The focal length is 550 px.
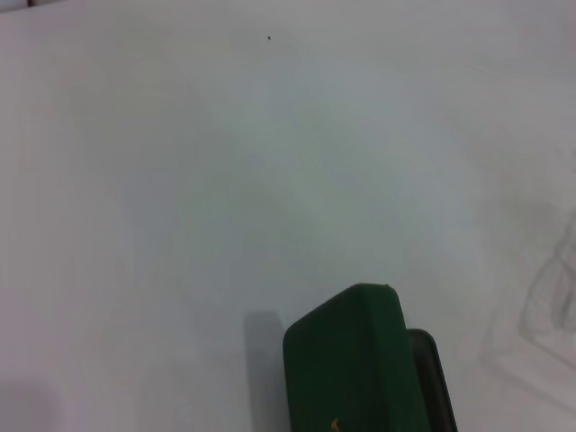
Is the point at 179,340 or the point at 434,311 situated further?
the point at 434,311

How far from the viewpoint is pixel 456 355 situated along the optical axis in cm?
29.4

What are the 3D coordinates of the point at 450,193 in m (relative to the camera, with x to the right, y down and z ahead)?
(0.107, -0.016, 0.351)

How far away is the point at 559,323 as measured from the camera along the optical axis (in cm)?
32.3

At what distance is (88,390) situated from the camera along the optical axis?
0.240 m

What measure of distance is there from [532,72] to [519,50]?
23mm

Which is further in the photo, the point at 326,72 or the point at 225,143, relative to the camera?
the point at 326,72

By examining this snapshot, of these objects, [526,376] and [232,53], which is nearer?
[526,376]

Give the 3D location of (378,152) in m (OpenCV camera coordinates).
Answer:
(0.062, -0.042, 0.353)

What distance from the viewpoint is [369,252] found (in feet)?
1.026

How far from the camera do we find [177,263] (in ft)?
0.917

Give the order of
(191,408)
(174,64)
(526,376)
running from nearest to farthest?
(191,408) → (526,376) → (174,64)

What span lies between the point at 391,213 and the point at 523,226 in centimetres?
9.2

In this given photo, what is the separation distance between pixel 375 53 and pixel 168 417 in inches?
11.25

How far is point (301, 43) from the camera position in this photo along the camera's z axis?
38.4 centimetres

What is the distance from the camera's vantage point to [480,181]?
0.364 meters

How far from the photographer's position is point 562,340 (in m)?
0.317

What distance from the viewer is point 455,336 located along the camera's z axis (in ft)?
0.985

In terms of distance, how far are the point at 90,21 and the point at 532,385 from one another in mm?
334

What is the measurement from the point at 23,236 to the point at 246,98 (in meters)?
0.155

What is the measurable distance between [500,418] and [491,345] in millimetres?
38

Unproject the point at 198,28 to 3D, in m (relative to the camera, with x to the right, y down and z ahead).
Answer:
(-0.056, -0.126, 0.366)

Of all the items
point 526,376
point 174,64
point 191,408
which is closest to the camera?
point 191,408
